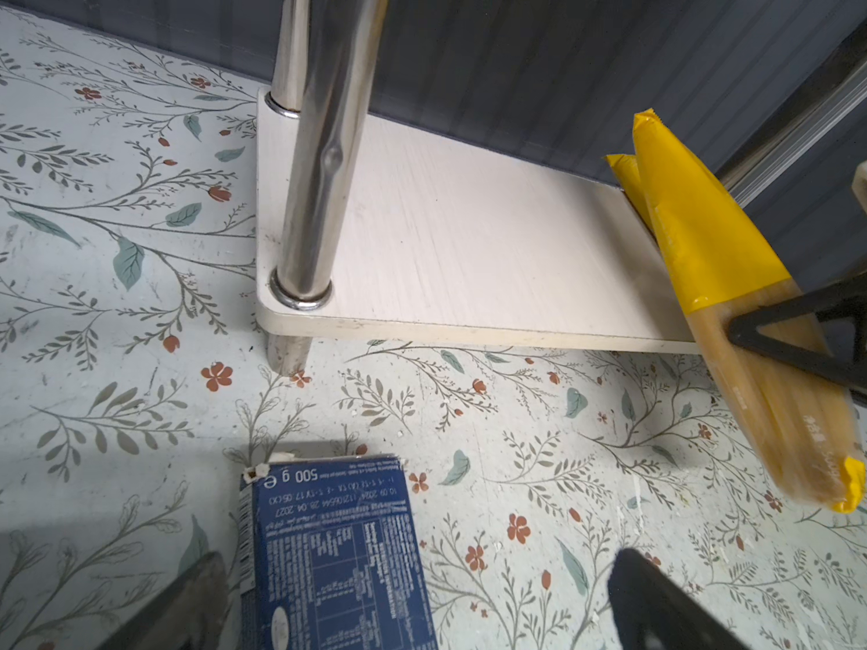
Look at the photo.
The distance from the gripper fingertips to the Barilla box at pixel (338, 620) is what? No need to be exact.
8 cm
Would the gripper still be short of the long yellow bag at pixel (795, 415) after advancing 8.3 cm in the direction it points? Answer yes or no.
Yes
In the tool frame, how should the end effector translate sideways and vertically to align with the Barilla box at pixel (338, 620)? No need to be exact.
3 cm to the left and 7 cm down
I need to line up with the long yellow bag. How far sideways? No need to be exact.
22 cm to the right
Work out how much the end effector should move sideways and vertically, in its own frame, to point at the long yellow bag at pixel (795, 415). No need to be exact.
22 cm to the right and 5 cm down
